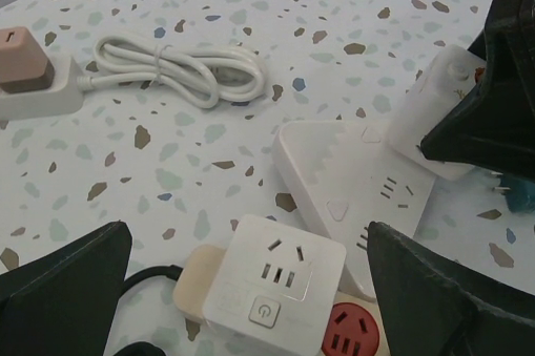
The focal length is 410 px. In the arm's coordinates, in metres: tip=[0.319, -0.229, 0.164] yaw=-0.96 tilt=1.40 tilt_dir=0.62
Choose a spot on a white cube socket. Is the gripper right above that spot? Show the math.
White cube socket: at (270, 296)
Spot straight below the gripper: (259, 279)
Gap right in the picture ≈ 0.006 m
Gap up in the picture ≈ -0.008 m
Picture right, in the arm's axes = (cos(yaw), sin(yaw)) = (cos(-0.96), sin(-0.96)) = (0.574, -0.819)
Picture up, in the arm's axes = (-sin(yaw), cos(yaw)) = (0.819, 0.574)
Move = gap right × picture right + gap up × picture up = 0.006 × (0.574, -0.819) + (-0.008) × (0.819, 0.574) = (-0.003, -0.010) m
Target = tip + move = (0.319, -0.229) + (-0.003, -0.010) = (0.316, -0.239) m
Length of the move = √((-0.003)² + (-0.010)²) = 0.010 m
Lined up (within 0.02 m)? 0.010 < 0.02, so yes
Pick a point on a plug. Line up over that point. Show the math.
Plug: at (12, 55)
Spot straight below the gripper: (259, 279)
Gap right in the picture ≈ -0.193 m
Gap up in the picture ≈ 0.178 m
Picture right, in the arm's axes = (cos(yaw), sin(yaw)) = (cos(-0.96), sin(-0.96)) = (0.574, -0.819)
Picture up, in the arm's axes = (-sin(yaw), cos(yaw)) = (0.819, 0.574)
Move = gap right × picture right + gap up × picture up = -0.193 × (0.574, -0.819) + 0.178 × (0.819, 0.574) = (0.035, 0.260) m
Target = tip + move = (0.319, -0.229) + (0.035, 0.260) = (0.354, 0.031) m
Length of the move = √(0.035² + 0.260²) = 0.262 m
Lined up before the move (within 0.02 m)? 0.262 ≥ 0.02, so no
